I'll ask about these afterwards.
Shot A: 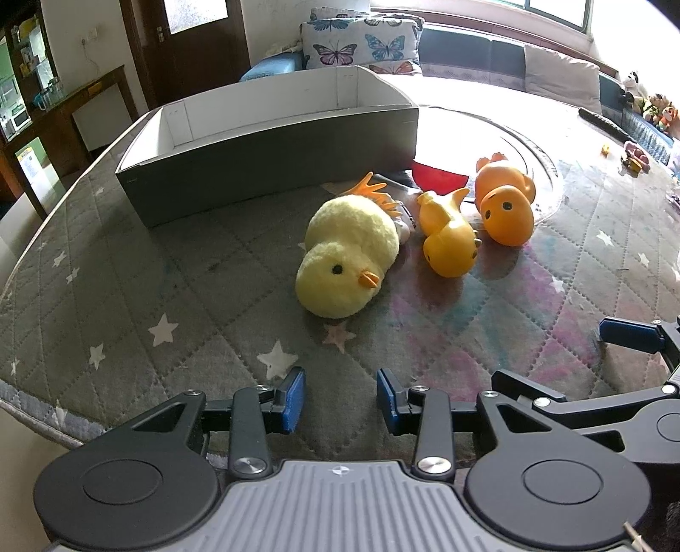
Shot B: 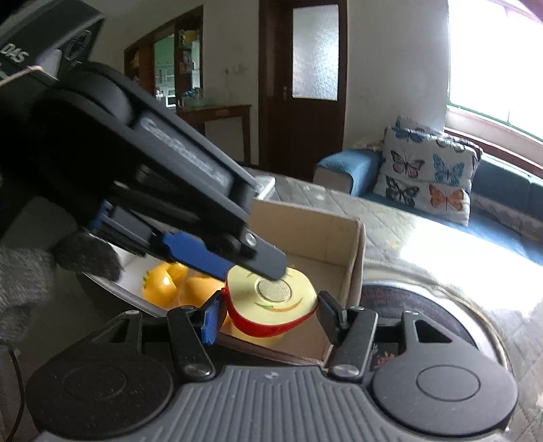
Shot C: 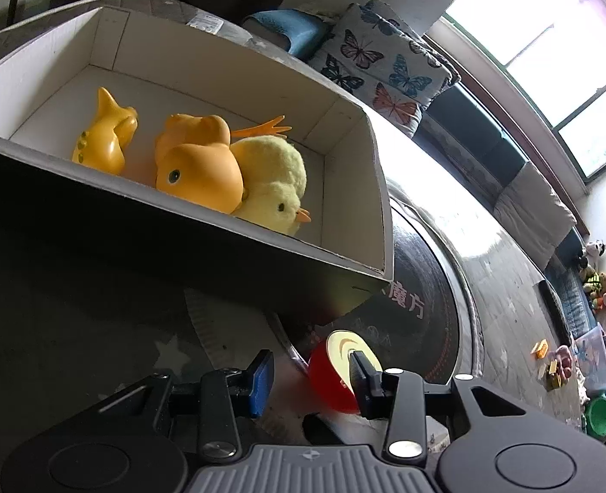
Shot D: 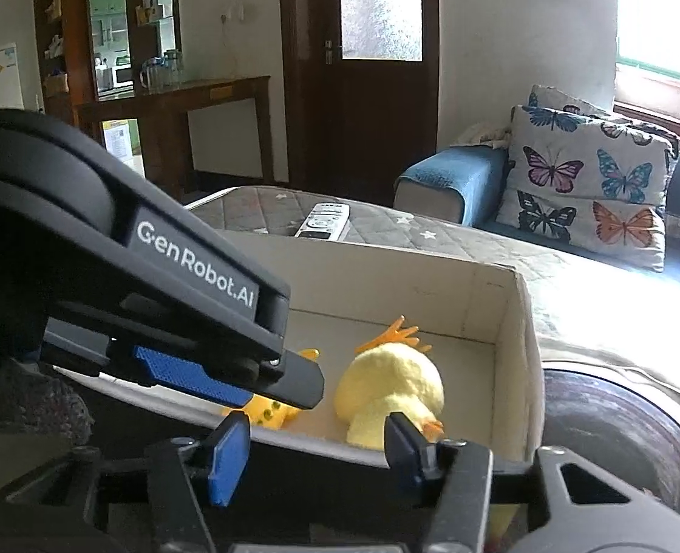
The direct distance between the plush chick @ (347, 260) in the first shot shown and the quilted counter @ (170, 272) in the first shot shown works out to 155 millimeters.
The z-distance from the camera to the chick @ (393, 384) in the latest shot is 230 millimeters.
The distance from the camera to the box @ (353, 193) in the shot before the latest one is 238 millimeters.
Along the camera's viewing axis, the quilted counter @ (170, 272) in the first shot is 229 millimeters out.
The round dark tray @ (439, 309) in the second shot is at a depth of 238 millimeters.
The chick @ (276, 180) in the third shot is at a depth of 185 millimeters.
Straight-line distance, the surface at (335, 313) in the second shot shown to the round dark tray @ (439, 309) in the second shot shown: 226 millimeters.
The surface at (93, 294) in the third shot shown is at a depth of 147 millimeters.
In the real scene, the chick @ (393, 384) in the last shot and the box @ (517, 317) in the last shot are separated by 103 millimeters, point to point.
